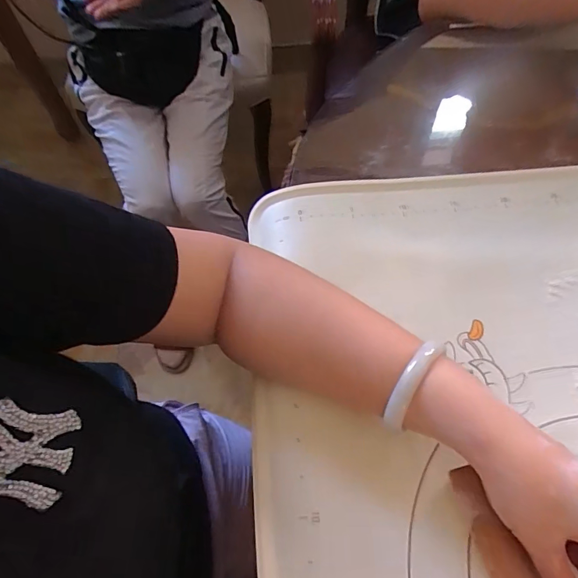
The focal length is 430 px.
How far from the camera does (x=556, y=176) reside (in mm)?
431

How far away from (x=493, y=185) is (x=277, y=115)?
1.12m

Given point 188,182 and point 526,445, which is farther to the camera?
point 188,182

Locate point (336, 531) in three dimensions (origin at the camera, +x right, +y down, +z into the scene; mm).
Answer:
(32, 162, 288)

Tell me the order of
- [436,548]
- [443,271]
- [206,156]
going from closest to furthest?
[436,548]
[443,271]
[206,156]

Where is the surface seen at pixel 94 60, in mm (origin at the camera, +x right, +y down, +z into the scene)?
(-381, -450, 850)

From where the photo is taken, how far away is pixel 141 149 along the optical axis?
0.87 m

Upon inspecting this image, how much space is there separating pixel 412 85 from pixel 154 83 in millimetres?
539

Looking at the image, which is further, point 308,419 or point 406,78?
point 406,78

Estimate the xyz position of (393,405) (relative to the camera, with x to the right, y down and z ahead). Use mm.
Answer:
(65, 72, 268)

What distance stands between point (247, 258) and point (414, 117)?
0.890 feet

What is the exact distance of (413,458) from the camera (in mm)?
307

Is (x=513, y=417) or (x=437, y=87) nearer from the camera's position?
(x=513, y=417)

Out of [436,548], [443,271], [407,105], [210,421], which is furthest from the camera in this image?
[210,421]

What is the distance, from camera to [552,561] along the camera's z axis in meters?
0.25

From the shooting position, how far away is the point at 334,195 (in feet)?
1.38

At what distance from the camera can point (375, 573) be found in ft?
0.91

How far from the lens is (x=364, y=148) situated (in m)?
0.46

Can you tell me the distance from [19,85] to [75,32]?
2.313 feet

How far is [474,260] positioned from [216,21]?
2.622ft

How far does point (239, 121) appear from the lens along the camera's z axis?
128.7 cm

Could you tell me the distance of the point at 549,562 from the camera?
9.78 inches

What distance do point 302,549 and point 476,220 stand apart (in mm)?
312
